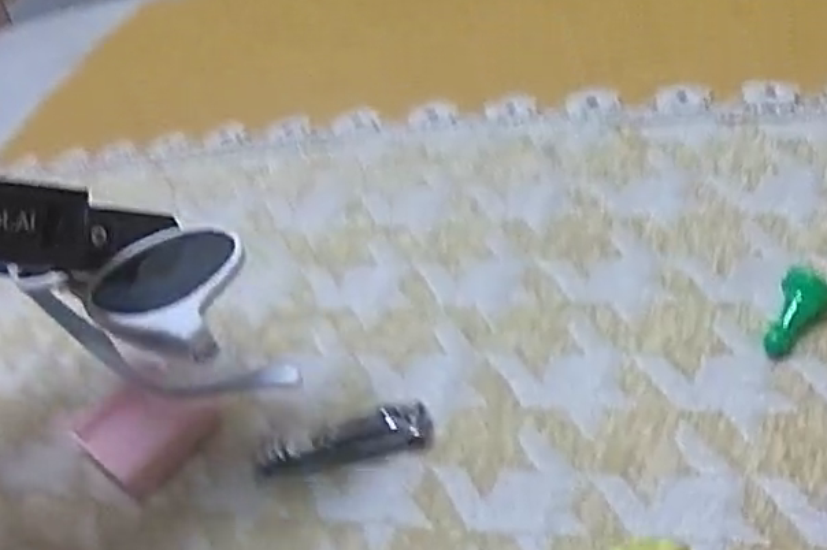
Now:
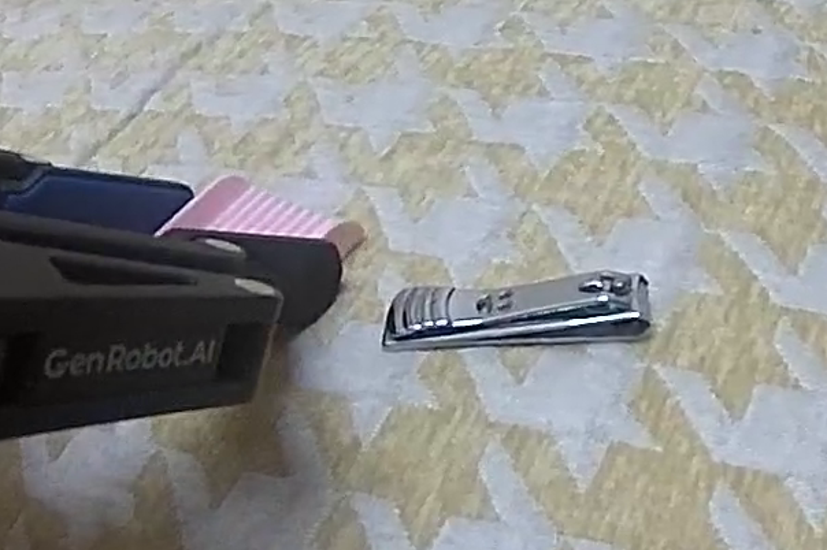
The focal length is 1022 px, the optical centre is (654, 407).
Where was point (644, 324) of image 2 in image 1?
[423, 438]
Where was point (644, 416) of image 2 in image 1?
[422, 504]
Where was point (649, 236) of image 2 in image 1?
[437, 368]
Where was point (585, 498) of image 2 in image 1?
out of view
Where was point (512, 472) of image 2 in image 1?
out of view
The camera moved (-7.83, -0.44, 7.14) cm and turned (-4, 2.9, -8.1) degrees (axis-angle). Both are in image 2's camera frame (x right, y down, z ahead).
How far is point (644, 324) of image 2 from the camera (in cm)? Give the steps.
Same point in image 1: (423, 438)
Lens distortion: small
Without the rotation = (423, 438) rotated by (4, -2.9, 8.1) degrees = (371, 330)
Parallax in x = 371 − 644 = -273 px
Pixels from centre = 371 − 654 = -283 px
Depth = (focal length × move right − pixels from centre × move ahead) ÷ parallax = (1022 × (-7.83) − (-283) × 7.14) ÷ (-273) = (-8002.26 − (-2020.62)) ÷ (-273) = -5981.64 ÷ (-273) = 21.9 cm
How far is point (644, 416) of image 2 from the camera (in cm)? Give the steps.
Same point in image 1: (422, 504)
Lens distortion: small
Without the rotation = (422, 504) rotated by (4, -2.9, 8.1) degrees = (361, 396)
Parallax in x = 361 − 644 = -283 px
Pixels from centre = 361 − 654 = -293 px
Depth = (focal length × move right − pixels from centre × move ahead) ÷ parallax = (1022 × (-7.83) − (-293) × 7.14) ÷ (-283) = (-8002.26 − (-2092.02)) ÷ (-283) = -5910.24 ÷ (-283) = 20.9 cm
